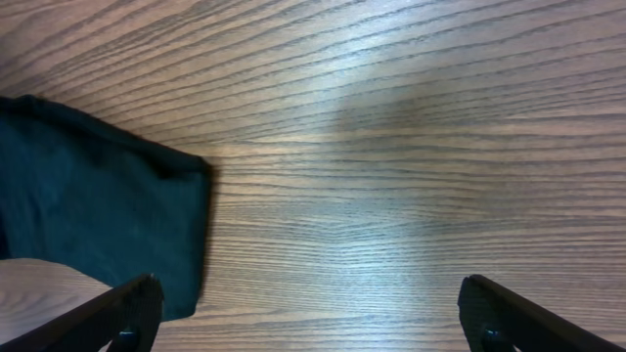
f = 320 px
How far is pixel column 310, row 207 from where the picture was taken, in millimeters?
Close to 254 millimeters.
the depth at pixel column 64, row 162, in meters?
0.287 meters, roughly.
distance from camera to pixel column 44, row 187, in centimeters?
It's about 30.6 centimeters away.
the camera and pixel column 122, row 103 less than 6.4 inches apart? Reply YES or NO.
NO.
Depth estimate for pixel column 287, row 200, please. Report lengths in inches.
Depth: 10.1 inches.
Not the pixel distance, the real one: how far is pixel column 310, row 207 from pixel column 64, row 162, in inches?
Roughly 9.1 inches.
